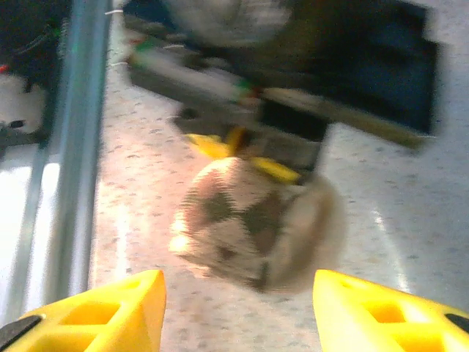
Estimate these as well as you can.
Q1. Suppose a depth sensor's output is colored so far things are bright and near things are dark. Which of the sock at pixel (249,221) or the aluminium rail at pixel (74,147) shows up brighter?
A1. the aluminium rail

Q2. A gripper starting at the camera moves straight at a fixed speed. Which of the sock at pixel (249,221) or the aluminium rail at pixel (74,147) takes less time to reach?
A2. the sock

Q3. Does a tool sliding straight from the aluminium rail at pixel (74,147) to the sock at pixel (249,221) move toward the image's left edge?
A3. no

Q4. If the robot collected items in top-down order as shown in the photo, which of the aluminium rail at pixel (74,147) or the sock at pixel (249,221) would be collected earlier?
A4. the aluminium rail

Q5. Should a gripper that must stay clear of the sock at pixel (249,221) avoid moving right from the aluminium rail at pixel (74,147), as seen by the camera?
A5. yes

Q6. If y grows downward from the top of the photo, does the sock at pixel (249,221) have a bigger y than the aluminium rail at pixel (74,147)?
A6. yes

